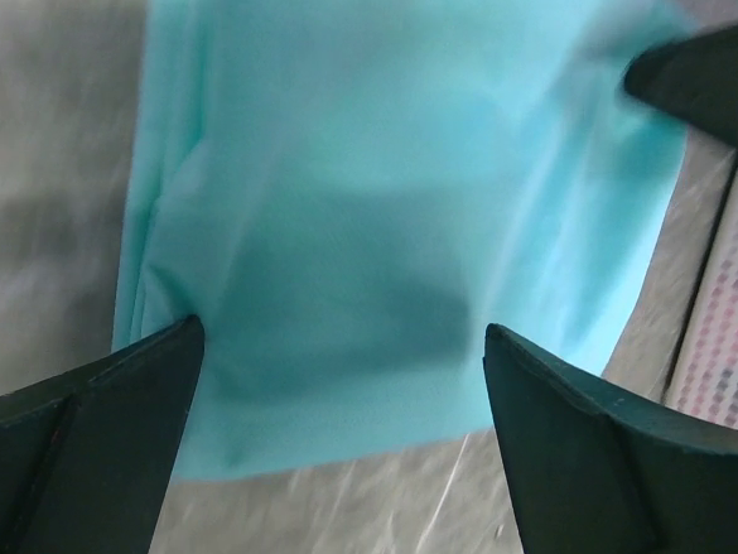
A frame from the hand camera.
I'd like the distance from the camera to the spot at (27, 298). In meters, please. 0.127 m.
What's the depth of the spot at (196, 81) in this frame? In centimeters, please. 13.0 cm.
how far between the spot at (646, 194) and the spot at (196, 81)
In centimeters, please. 19.0 cm.
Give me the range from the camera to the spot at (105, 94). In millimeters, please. 122 mm.
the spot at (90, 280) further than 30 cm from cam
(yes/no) No.
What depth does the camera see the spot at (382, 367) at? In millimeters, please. 177 mm.
